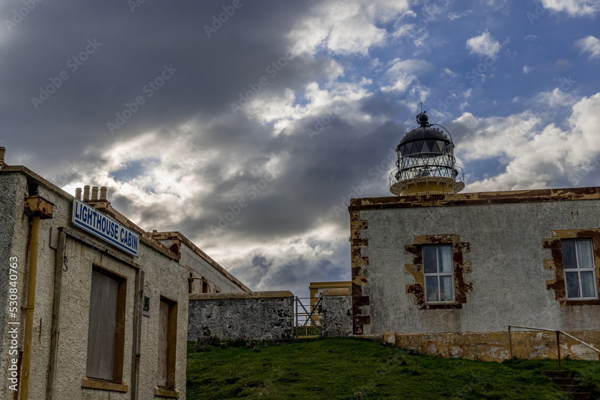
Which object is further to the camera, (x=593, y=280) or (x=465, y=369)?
(x=593, y=280)

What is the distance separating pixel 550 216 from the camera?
1819 cm

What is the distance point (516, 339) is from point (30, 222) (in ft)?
44.1

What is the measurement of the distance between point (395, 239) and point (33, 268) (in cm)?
1250

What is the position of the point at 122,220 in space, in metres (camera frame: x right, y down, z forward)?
(-6.29, 0.74, 22.41)

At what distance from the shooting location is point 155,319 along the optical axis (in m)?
11.0

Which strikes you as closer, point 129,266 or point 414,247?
point 129,266

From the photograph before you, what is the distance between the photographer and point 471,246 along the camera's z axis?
1820cm

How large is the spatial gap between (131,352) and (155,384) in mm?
1172

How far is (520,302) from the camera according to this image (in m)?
17.7

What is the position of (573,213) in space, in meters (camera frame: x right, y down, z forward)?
(7.81, 0.38, 18.06)

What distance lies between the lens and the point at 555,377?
46.0 ft

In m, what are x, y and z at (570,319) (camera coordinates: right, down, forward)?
(7.39, 3.27, 17.30)

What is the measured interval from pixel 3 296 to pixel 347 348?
11.3 meters

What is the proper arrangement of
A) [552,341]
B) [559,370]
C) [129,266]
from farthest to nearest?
[552,341] → [559,370] → [129,266]

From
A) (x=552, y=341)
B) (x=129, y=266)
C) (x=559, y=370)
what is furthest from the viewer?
(x=552, y=341)

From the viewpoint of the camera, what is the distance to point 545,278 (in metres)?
17.7

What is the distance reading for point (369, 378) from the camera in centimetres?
1406

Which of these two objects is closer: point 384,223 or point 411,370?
point 411,370

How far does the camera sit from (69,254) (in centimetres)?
849

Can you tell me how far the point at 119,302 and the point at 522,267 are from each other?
12.1m

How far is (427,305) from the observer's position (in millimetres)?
17906

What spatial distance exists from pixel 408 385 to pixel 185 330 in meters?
4.82
